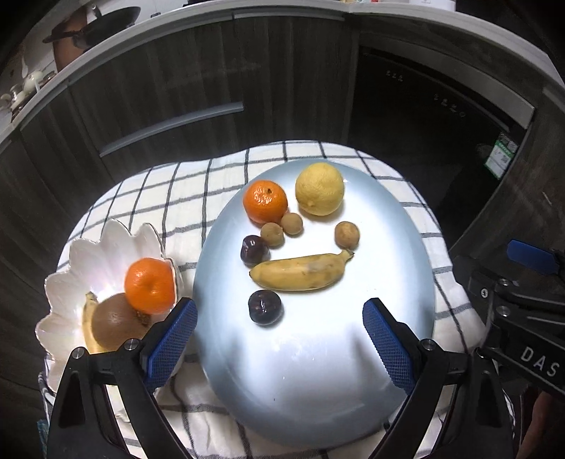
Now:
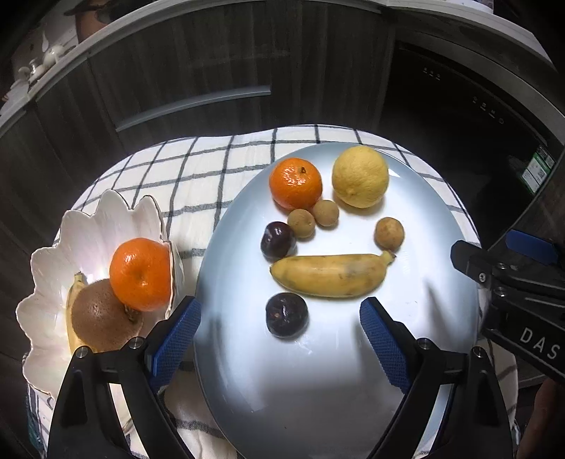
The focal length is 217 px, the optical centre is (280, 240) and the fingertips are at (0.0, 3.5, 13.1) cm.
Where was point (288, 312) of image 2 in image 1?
[265, 304]
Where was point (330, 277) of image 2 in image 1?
[296, 275]
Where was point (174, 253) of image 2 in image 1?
[175, 267]
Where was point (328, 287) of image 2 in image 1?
[296, 283]
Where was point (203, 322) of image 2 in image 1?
[200, 320]
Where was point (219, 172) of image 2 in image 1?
[201, 195]
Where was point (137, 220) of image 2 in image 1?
[138, 243]
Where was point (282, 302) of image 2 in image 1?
[260, 297]
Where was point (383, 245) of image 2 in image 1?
[342, 244]
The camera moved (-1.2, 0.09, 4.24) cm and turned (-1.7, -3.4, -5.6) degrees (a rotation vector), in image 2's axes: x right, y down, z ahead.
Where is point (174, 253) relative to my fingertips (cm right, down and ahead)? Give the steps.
In image 1: (175, 267)
Lens distortion: too large to triangulate
Depth ≈ 11.2 cm
Right of the camera ≈ -6.0 cm
Down from the camera ≈ 0.7 cm
Offset = (right, down, depth) - fingertips = (-6.0, 0.7, 11.2) - (0.0, 3.5, 13.1) = (-6.0, -2.8, -1.9) cm
Would closing now pinch that exact spot? no
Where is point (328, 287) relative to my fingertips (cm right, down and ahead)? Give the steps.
In image 1: (296, 283)
Lens distortion: too large to triangulate
Depth ≈ 13.9 cm
Right of the camera ≈ 3.2 cm
Down from the camera ≈ 3.1 cm
Offset = (right, down, depth) - fingertips = (3.2, 3.1, 13.9) - (0.0, 3.5, 13.1) = (3.2, -0.4, 0.8) cm
Would closing now pinch that exact spot? maybe
